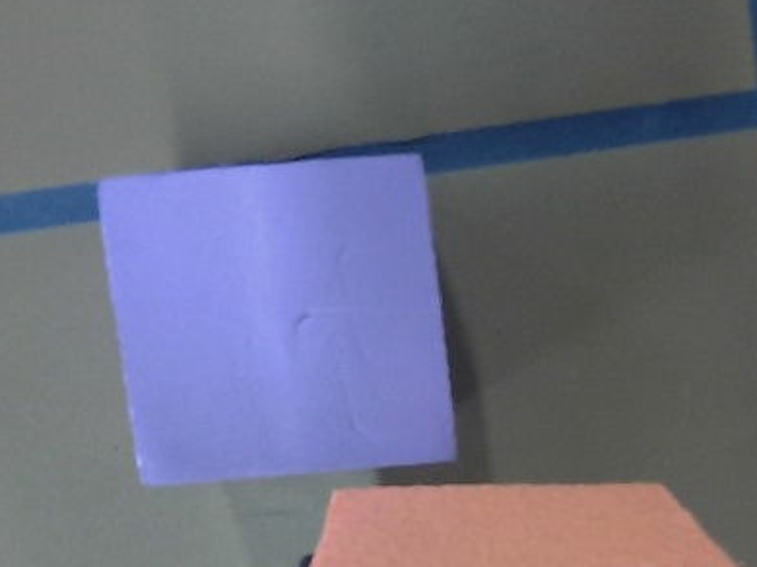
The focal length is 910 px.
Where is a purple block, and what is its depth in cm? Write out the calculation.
Pixel: (276, 294)
Edge pixels: (119, 334), (440, 304)
Apparent size = √((440 − 119)² + (334 − 304)²) = 322 px
Physical size ≈ 6.2 cm
Distance = focal length × physical size / apparent size = 910 × 6.2 / 322 = 17.5 cm
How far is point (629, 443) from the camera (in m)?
0.239
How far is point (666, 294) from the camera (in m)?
0.235
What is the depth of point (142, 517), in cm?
23.6
